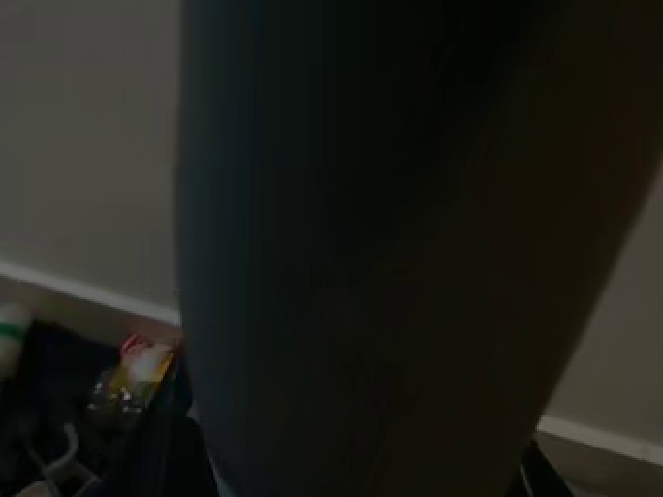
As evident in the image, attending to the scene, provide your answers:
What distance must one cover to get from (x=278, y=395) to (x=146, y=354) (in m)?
0.811

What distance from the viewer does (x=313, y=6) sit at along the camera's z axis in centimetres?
4.7

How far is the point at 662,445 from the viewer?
2.291 feet

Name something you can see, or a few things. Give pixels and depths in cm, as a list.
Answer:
- thick grey pole (388, 183): 5.1 cm

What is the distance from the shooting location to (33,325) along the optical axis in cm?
90.9

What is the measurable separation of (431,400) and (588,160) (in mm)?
21

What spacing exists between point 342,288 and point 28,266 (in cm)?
89.6

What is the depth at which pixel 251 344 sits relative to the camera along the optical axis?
2.37 inches

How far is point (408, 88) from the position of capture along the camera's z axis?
48 millimetres

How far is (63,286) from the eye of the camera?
2.835 ft

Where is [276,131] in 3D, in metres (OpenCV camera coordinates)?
(-0.004, -0.008, 0.051)

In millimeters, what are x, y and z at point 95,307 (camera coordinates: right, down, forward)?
(-263, 66, 858)

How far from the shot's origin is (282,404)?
0.061m

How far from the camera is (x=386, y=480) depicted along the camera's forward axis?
0.062 metres
